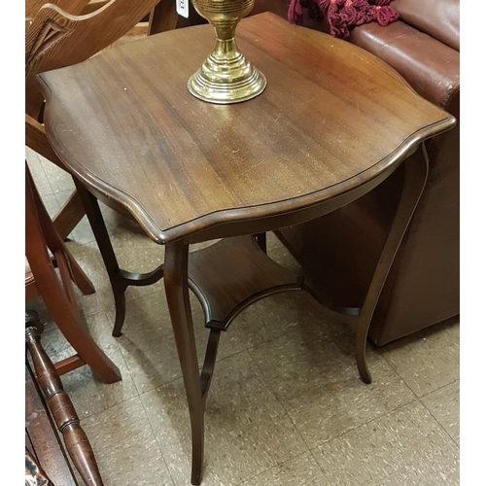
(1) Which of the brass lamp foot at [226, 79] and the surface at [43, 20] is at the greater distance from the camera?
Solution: The surface at [43, 20]
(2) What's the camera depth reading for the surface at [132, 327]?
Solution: 1.79 meters
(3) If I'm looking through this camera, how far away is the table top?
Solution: 1.23 meters
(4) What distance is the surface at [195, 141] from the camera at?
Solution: 1.23 meters
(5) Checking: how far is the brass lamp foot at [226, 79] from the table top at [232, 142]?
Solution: 0.15 meters
